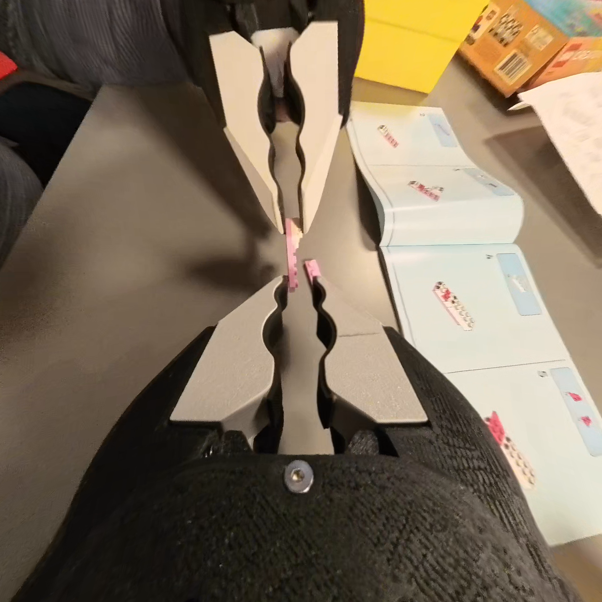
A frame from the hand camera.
**Question:** From the camera's point of view, which is nearer: the surface at <356, 175> or the surface at <324, 438>?
**Answer:** the surface at <324, 438>

**Question:** Camera distance of the surface at <130, 332>? Give it in m.
**Answer:** 0.155 m

**Question:** Estimate how far from the lens the surface at <191, 195> is. Give it in m.
**Answer:** 0.203 m

**Question:** What distance separates the surface at <258, 369> from the camera? Give it in m.
**Answer:** 0.078 m

**Question:** Between the surface at <342, 79> and the surface at <599, 353>, which is further from where the shot was taken?
**Answer:** the surface at <599, 353>

